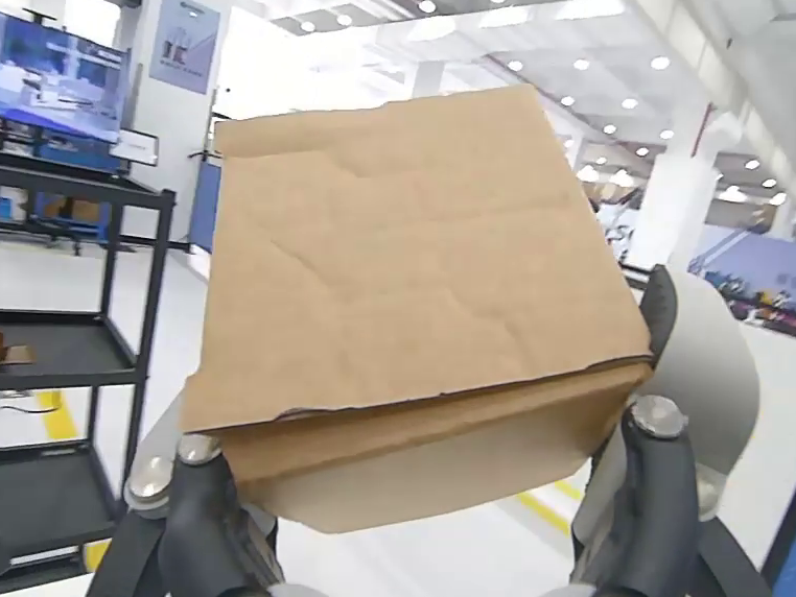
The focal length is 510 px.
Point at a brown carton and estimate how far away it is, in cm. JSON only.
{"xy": [426, 330], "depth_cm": 9.3}
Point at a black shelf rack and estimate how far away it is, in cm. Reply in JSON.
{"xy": [46, 499], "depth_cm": 99.6}
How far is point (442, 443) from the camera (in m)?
0.086
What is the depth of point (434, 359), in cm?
8.9
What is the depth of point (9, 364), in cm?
81.5
